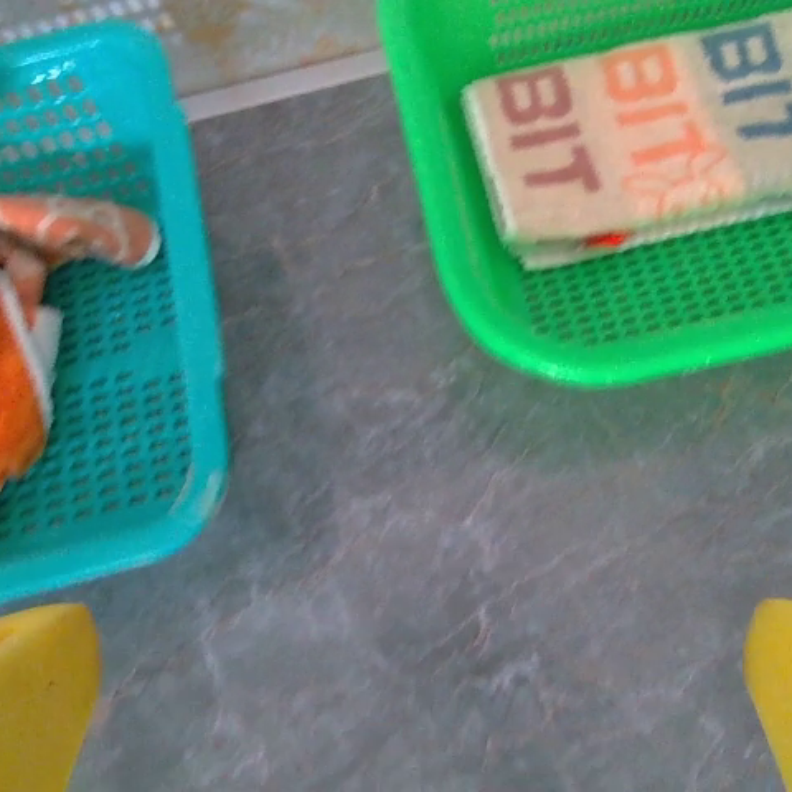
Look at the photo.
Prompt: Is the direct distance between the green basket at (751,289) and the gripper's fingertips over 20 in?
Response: no

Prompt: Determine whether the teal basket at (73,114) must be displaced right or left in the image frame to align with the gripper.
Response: right

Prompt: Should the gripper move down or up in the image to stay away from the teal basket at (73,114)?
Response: down

